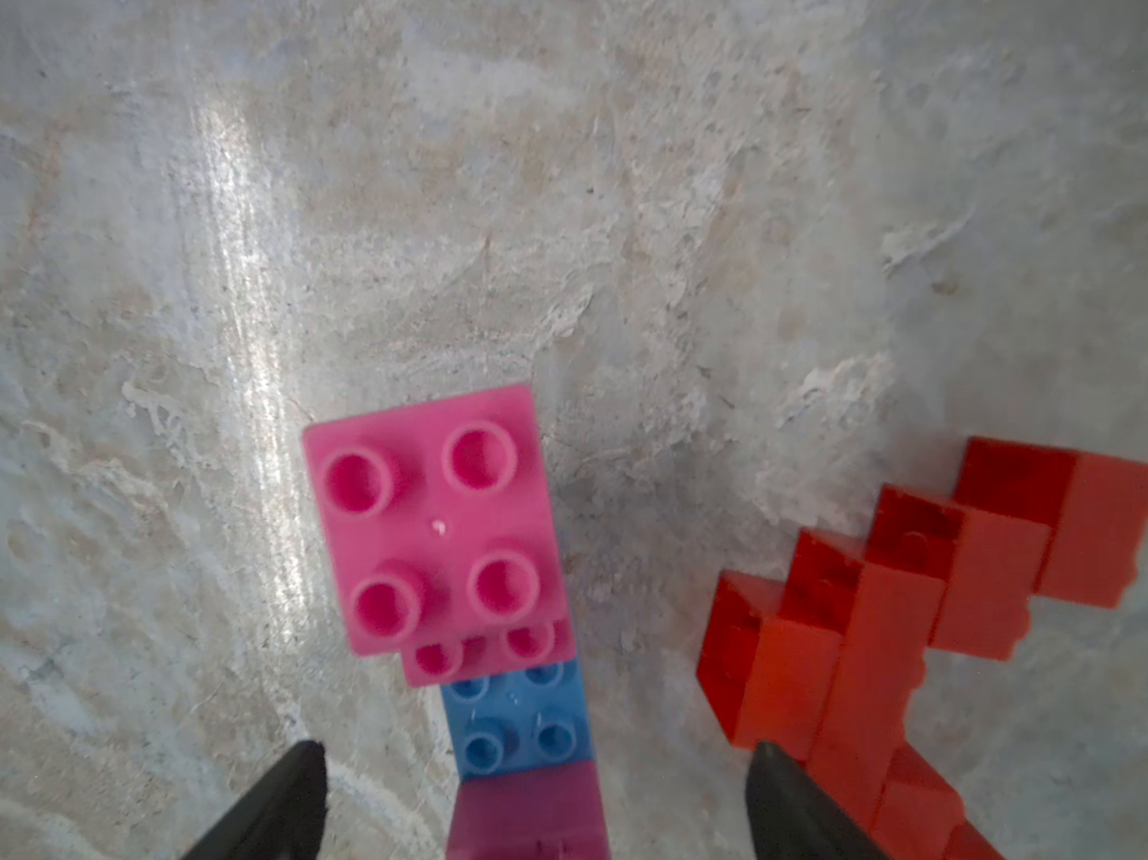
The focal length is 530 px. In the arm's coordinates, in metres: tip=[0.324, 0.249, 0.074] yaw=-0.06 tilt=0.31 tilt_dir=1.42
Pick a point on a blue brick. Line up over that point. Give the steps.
Blue brick: at (517, 718)
Going straight down, the gripper lands at: (548, 701)
Error right in the picture ~ -0.007 m
Error up in the picture ~ -0.005 m
Picture right, in the arm's axes = (cos(yaw), sin(yaw)) = (cos(-0.06), sin(-0.06)) = (0.998, -0.060)
Picture up, in the arm's axes = (-sin(yaw), cos(yaw)) = (0.060, 0.998)
Move = error right * picture right + error up * picture up = -0.007 * (0.998, -0.060) + (-0.005) * (0.060, 0.998) = (-0.007, -0.005) m
Target = tip + move = (0.324, 0.249) + (-0.007, -0.005) = (0.317, 0.244) m
Length of the move = sqrt((-0.007)**2 + (-0.005)**2) = 0.009 m
Lined up to begin with (within 0.02 m)? 0.009 < 0.02, so yes
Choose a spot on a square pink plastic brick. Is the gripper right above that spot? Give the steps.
Square pink plastic brick: at (428, 478)
Going straight down, the gripper lands at: (548, 701)
Error right in the picture ~ -0.018 m
Error up in the picture ~ 0.052 m
Picture right, in the arm's axes = (cos(yaw), sin(yaw)) = (cos(-0.06), sin(-0.06)) = (0.998, -0.060)
Picture up, in the arm's axes = (-sin(yaw), cos(yaw)) = (0.060, 0.998)
Move = error right * picture right + error up * picture up = -0.018 * (0.998, -0.060) + 0.052 * (0.060, 0.998) = (-0.015, 0.053) m
Target = tip + move = (0.324, 0.249) + (-0.015, 0.053) = (0.309, 0.302) m
Length of the move = sqrt((-0.015)**2 + 0.053**2) = 0.055 m
Lined up (within 0.02 m)? 0.055 >= 0.02, so no
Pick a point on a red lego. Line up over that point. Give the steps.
Red lego: at (1091, 495)
Going straight down, the gripper lands at: (548, 701)
Error right in the picture ~ 0.122 m
Error up in the picture ~ 0.042 m
Picture right, in the arm's axes = (cos(yaw), sin(yaw)) = (cos(-0.06), sin(-0.06)) = (0.998, -0.060)
Picture up, in the arm's axes = (-sin(yaw), cos(yaw)) = (0.060, 0.998)
Move = error right * picture right + error up * picture up = 0.122 * (0.998, -0.060) + 0.042 * (0.060, 0.998) = (0.124, 0.035) m
Target = tip + move = (0.324, 0.249) + (0.124, 0.035) = (0.448, 0.284) m
Length of the move = sqrt(0.124**2 + 0.035**2) = 0.129 m
Lined up to begin with (within 0.02 m)? 0.129 >= 0.02, so no
